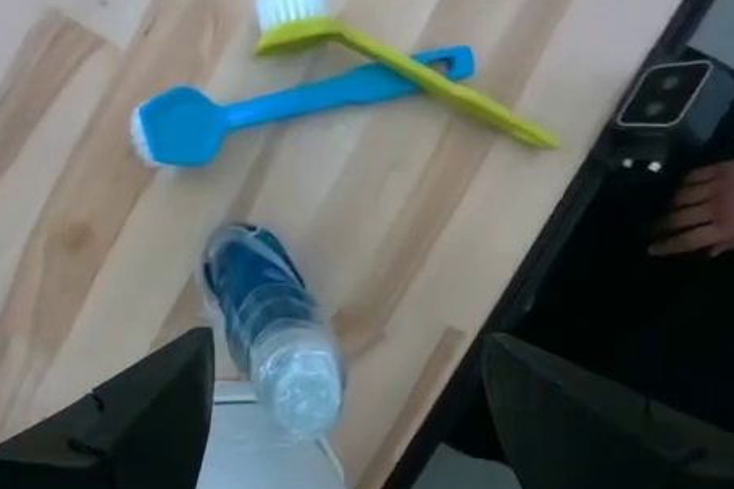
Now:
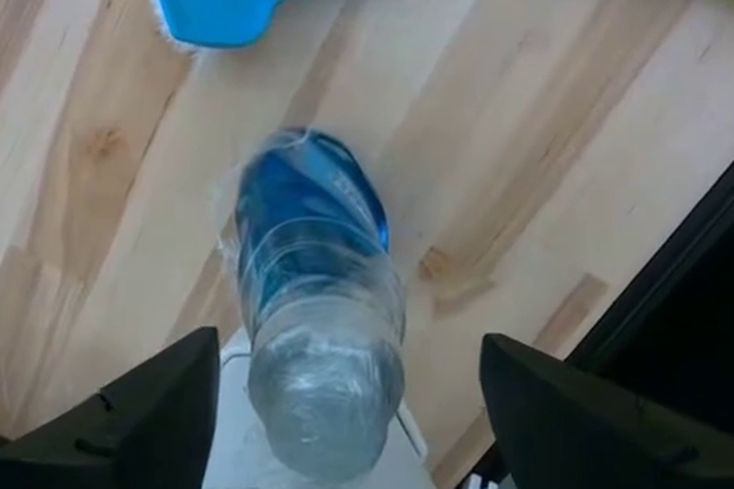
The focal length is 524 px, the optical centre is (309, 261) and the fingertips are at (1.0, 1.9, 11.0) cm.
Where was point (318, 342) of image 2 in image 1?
[304, 349]
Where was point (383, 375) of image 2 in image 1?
[339, 370]
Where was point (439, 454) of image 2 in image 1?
[354, 478]
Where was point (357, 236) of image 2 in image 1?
[304, 294]
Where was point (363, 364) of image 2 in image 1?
[329, 361]
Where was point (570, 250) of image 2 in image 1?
[436, 309]
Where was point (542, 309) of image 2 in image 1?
[421, 355]
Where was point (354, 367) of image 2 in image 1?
[324, 362]
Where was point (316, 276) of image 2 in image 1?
[285, 319]
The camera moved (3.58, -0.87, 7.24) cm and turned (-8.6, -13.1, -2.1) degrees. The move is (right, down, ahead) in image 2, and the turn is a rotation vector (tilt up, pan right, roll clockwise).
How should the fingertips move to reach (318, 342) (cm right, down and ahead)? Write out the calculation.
Same point in image 1: (304, 349)
Lens distortion: small
Without the rotation = (304, 349) rotated by (8.6, 13.1, 2.1) degrees = (423, 272)
Disparity in x = 423 - 318 = 105 px
Pixels from centre = 423 - 309 = 114 px
Depth = (focal length * move right - pixels from centre * move ahead) / disparity = (524 * 3.58 - 114 * 7.24) / 105 = (1875.92 - 825.36) / 105 = 1050.56 / 105 = 10.0 cm
Right of the camera = (x - centre x) * depth / focal length = (318 - 309) * 10.0 / 524 = 0.2 cm
Down from the camera = (y - centre y) * depth / focal length = (342 - 261) * 10.0 / 524 = 1.5 cm
Offset = (right, down, depth) - fingertips = (0.2, 1.5, 10.0) - (1.0, 1.9, 11.0) = (-0.8, -0.4, -1.0) cm
Between the fingers? yes
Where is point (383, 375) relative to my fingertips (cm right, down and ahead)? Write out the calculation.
Same point in image 1: (339, 370)
Lens distortion: small
Without the rotation = (339, 370) rotated by (8.6, 13.1, 2.1) degrees = (459, 295)
Disparity in y = 295 - 375 = -80 px
Pixels from centre = 295 - 261 = 34 px
Depth = (focal length * move down - pixels from centre * move ahead) / disparity = (524 * (-0.87) - 34 * 7.24) / (-80) = (-455.88 - 246.16) / (-80) = -702.04 / (-80) = 8.8 cm
Right of the camera = (x - centre x) * depth / focal length = (383 - 309) * 8.8 / 524 = 1.2 cm
Down from the camera = (y - centre y) * depth / focal length = (375 - 261) * 8.8 / 524 = 1.9 cm
Offset = (right, down, depth) - fingertips = (1.2, 1.9, 8.8) - (1.0, 1.9, 11.0) = (0.2, 0.0, -2.2) cm
Between the fingers? yes
